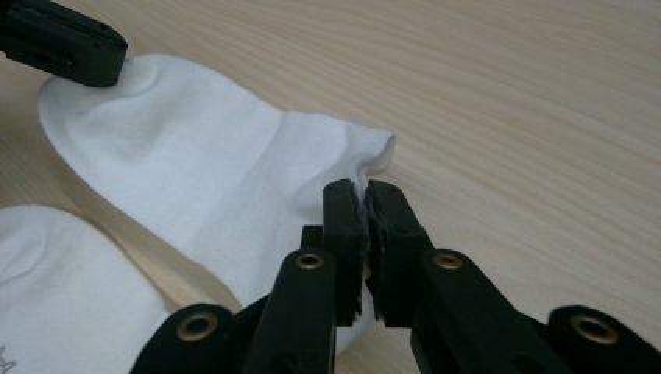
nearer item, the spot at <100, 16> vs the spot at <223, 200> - The spot at <223, 200>.
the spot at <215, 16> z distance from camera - 25.7cm.
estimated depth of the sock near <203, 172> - 15.1cm.
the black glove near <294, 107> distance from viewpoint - No black glove in view.
